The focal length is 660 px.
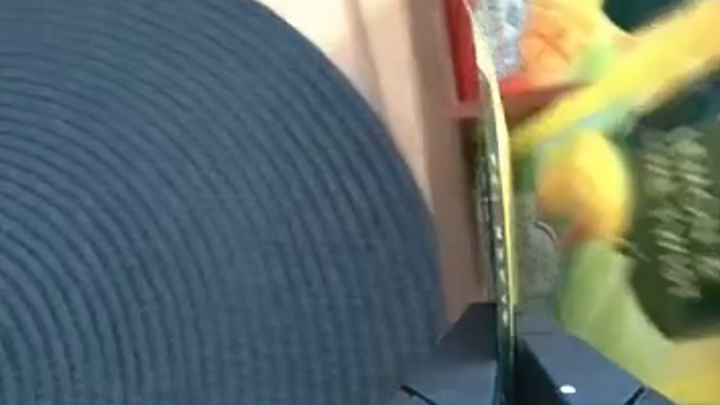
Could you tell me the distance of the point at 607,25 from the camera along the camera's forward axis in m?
0.153

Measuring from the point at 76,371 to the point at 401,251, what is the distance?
102mm

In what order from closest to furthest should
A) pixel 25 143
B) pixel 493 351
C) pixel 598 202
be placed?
1. pixel 493 351
2. pixel 598 202
3. pixel 25 143

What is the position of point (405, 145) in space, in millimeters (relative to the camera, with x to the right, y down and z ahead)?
(15, -18, 208)

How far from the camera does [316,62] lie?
8.91 inches

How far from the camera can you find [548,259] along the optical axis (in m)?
0.137

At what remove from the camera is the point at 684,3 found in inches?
5.58

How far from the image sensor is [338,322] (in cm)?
19.0

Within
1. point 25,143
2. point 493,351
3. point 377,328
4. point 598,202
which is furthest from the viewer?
point 25,143

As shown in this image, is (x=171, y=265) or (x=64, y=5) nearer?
(x=171, y=265)

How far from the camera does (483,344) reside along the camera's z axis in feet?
0.282

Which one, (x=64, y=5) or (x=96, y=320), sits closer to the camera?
(x=96, y=320)

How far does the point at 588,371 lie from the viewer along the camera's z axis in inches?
3.00

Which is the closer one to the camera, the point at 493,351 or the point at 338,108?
the point at 493,351

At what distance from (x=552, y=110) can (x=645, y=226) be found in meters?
0.039

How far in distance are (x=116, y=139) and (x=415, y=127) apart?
0.329 feet

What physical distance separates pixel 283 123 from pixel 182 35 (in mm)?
55

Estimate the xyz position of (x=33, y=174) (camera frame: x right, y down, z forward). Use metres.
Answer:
(-0.107, -0.009, 0.236)

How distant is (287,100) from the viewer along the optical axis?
0.733ft

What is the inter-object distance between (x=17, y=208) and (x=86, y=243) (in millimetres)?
30

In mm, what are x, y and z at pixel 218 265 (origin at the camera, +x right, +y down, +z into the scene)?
(-41, 19, 206)

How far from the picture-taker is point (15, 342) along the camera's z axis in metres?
0.213
